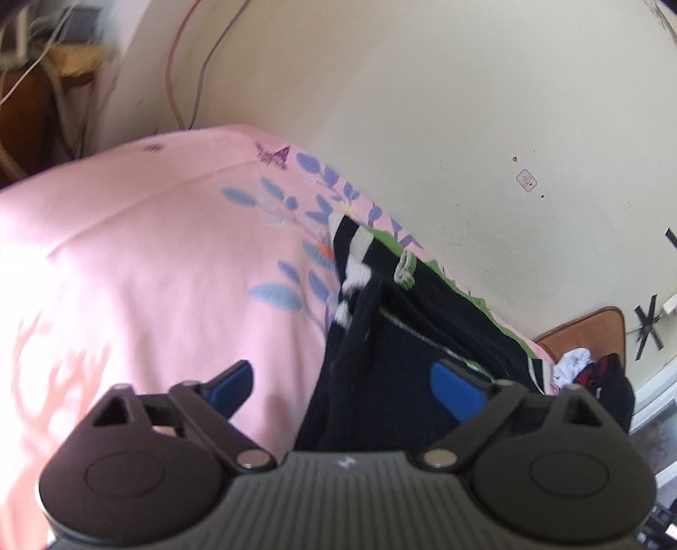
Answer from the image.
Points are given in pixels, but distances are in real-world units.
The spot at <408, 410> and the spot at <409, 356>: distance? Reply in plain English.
The estimated distance from the spot at <409, 356> to the spot at <408, 410> is 0.057 meters.

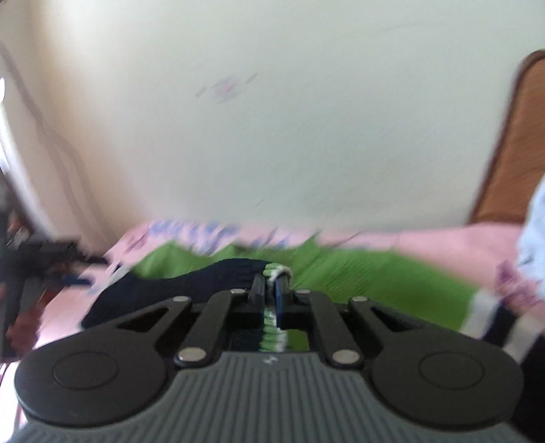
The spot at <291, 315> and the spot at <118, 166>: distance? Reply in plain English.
The estimated distance from the spot at <118, 166> to the spot at <291, 315> is 0.503 meters.

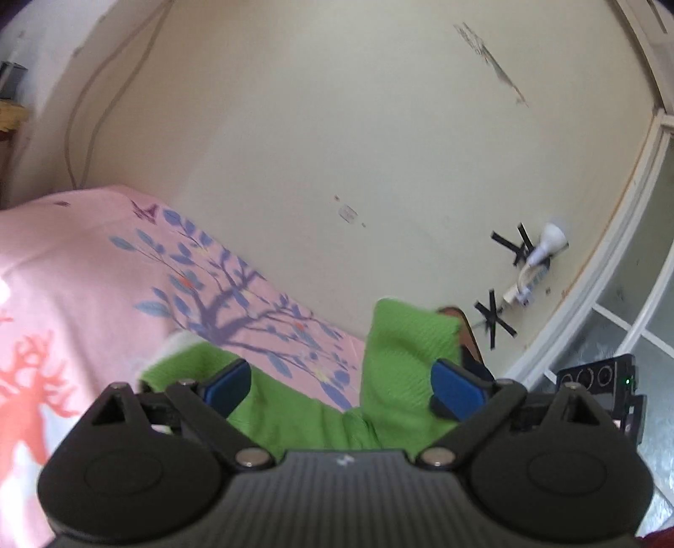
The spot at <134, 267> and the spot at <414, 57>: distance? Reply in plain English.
The estimated distance from the spot at <414, 57> to the spot at <134, 267> is 0.592 meters.

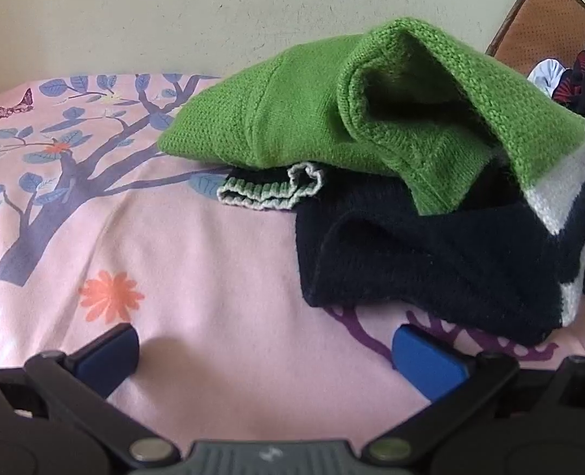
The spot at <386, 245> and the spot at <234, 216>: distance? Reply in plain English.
The estimated distance from the spot at <234, 216> to the spot at <386, 245> is 0.103 meters.

